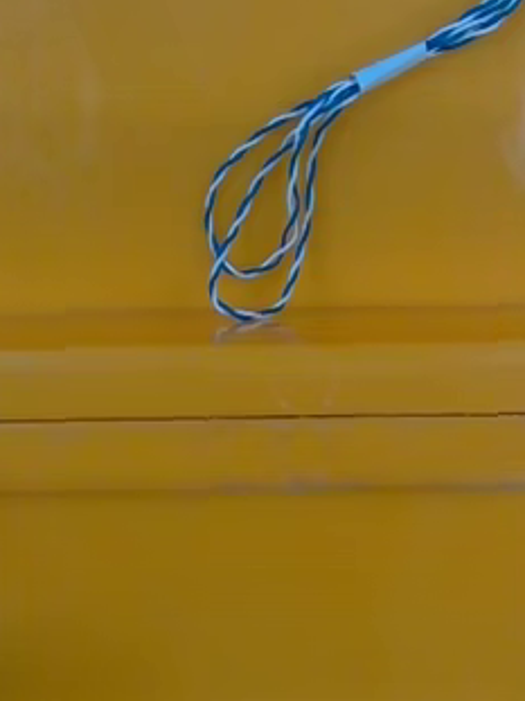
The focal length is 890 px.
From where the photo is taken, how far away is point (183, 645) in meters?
0.261

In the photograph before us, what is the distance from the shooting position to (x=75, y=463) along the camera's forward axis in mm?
199

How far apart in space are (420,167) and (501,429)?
8.5 centimetres

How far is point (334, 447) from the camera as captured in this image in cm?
19.8

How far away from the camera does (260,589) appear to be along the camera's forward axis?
25.8 centimetres

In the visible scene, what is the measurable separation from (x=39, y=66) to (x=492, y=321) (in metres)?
0.137

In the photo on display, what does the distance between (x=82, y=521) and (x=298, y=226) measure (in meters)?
0.104

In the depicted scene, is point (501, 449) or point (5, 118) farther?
point (5, 118)

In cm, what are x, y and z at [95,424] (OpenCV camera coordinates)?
(-3.7, 1.7, 19.8)

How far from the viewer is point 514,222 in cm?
24.8

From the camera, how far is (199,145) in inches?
9.83

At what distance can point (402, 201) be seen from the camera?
0.249 meters

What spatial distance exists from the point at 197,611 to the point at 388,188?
133mm

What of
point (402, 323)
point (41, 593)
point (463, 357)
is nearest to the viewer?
point (463, 357)

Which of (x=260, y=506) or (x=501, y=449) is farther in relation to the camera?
(x=260, y=506)

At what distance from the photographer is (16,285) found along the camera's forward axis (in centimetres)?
25.5

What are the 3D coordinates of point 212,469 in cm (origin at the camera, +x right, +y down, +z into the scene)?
(-1.1, 2.7, 20.0)

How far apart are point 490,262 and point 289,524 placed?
0.093 meters

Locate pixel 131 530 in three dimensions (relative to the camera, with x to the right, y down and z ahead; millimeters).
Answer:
(-38, 53, 258)

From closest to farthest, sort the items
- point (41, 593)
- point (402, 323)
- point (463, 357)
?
point (463, 357) < point (402, 323) < point (41, 593)

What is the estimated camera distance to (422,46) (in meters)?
0.245

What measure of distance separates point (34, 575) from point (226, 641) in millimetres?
60

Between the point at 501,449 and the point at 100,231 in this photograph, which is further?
the point at 100,231
